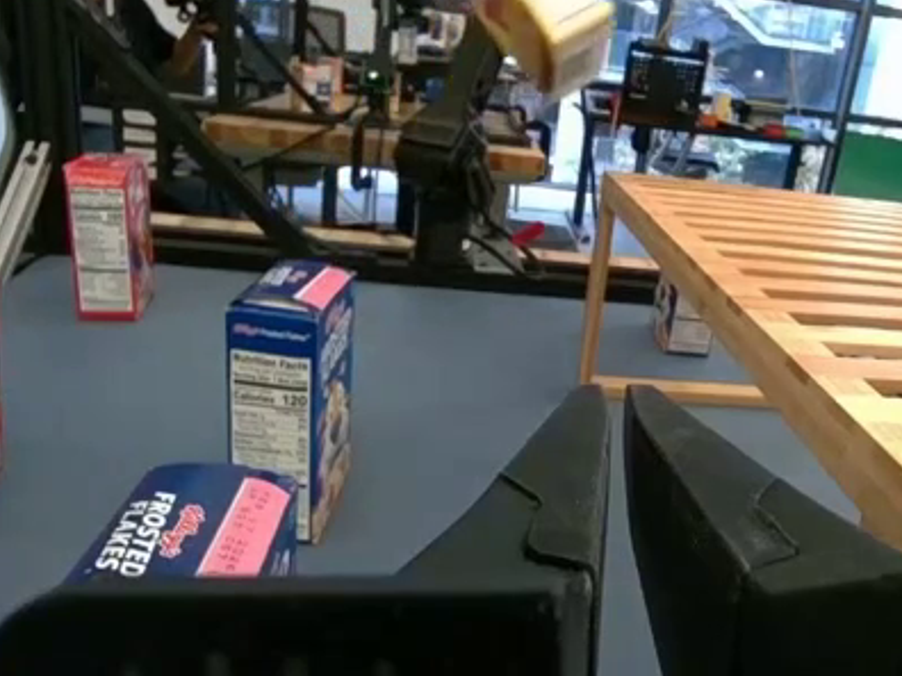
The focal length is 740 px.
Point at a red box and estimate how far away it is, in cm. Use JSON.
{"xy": [110, 219], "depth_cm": 54.9}
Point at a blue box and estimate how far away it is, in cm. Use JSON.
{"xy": [201, 522], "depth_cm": 17.9}
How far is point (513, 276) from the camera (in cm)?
78.1
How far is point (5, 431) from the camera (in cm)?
41.7
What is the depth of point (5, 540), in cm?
33.6
